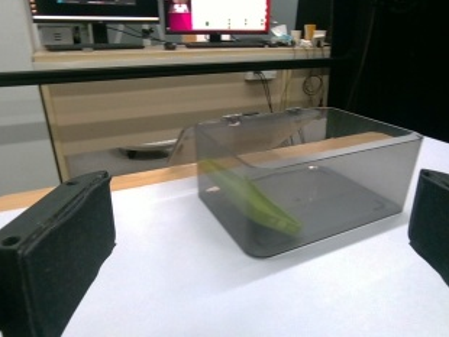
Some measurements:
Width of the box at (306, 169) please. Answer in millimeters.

254 mm.

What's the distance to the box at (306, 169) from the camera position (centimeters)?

28.7 cm.

